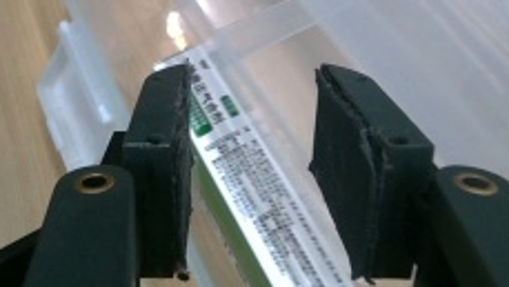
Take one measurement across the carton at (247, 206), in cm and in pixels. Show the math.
Actual span ≈ 3.6 cm
Endpoints: (219, 222), (294, 182)
Span in pixels = √((294 - 219)² + (222 - 182)²) = 85 px
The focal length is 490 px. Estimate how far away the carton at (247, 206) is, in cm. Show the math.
Depth = focal length · actual span / span in pixels = 490 · 3.6 / 85 = 20.8 cm
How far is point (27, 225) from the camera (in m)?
0.284
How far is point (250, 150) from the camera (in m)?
0.206
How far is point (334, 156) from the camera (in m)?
0.093
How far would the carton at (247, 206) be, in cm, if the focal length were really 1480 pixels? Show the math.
Depth = focal length · actual span / span in pixels = 1480 · 3.6 / 85 = 62.7 cm
